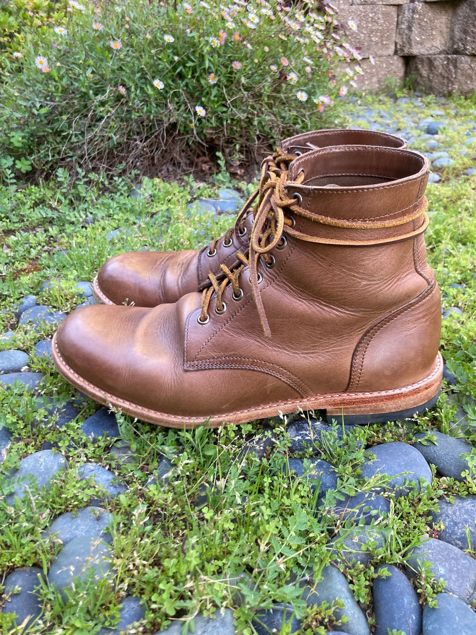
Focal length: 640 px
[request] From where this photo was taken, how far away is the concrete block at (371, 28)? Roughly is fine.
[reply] About 166 cm from the camera.
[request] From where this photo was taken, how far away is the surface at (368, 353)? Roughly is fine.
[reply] About 50 cm from the camera.
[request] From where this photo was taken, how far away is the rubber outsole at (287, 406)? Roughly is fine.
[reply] About 52 cm from the camera.
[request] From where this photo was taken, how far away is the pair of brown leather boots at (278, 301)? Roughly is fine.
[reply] About 48 cm from the camera.
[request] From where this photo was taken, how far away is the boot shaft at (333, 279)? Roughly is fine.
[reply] About 47 cm from the camera.
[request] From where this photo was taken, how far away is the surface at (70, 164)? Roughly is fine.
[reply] About 95 cm from the camera.
